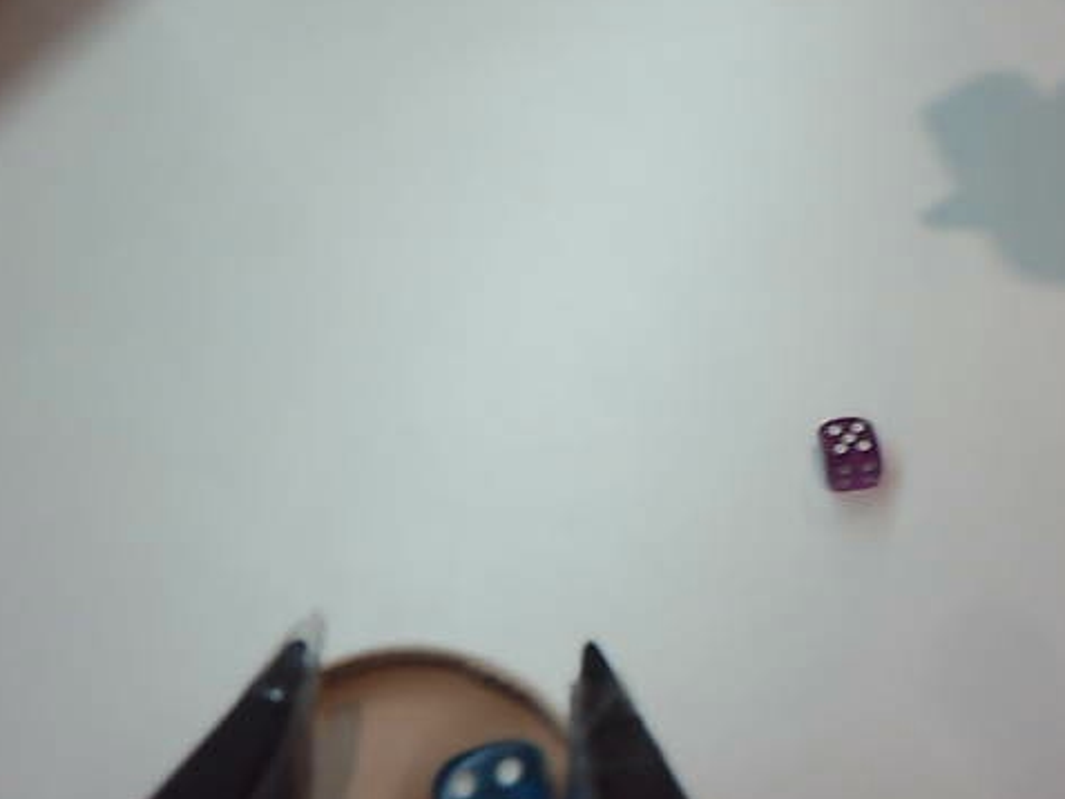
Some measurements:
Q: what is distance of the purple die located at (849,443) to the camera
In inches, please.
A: 8.7 in
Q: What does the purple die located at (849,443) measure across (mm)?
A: 12 mm
